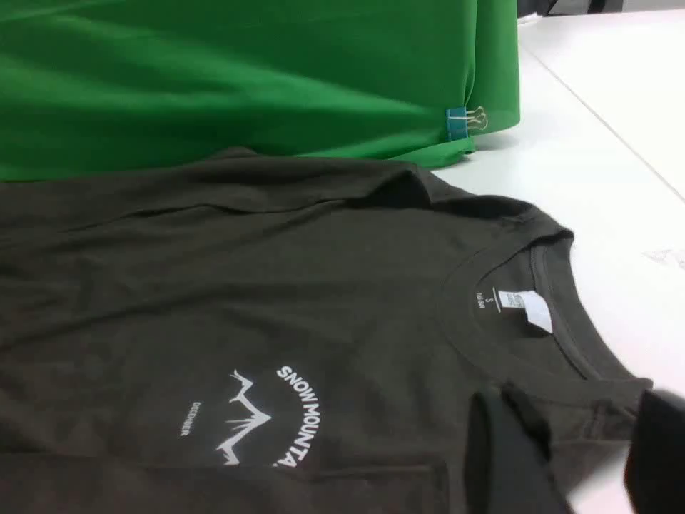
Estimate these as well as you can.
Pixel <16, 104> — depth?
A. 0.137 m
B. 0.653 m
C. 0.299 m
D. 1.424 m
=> B.
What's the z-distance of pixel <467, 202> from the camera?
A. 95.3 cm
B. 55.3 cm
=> B.
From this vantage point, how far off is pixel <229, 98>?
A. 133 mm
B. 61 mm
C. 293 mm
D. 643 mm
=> D.
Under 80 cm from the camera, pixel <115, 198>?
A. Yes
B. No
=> A.
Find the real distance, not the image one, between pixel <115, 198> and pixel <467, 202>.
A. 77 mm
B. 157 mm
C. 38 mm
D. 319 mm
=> D.
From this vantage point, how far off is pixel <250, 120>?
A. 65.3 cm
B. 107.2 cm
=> A.
